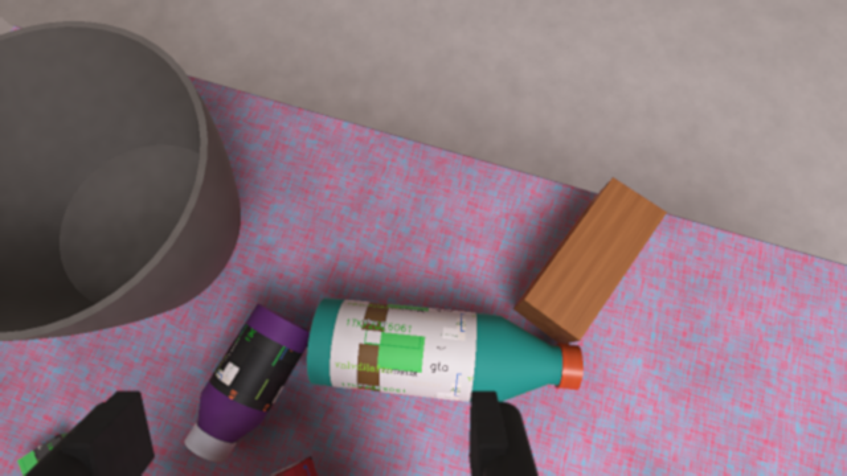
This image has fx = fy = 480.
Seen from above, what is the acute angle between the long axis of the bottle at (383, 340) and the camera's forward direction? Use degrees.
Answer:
80
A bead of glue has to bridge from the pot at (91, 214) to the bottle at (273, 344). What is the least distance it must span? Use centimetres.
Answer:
4.1
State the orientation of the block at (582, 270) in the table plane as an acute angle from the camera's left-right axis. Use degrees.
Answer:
52
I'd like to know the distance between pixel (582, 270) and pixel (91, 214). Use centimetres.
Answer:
38.5
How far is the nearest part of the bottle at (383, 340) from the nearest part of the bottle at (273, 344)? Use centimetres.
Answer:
0.7
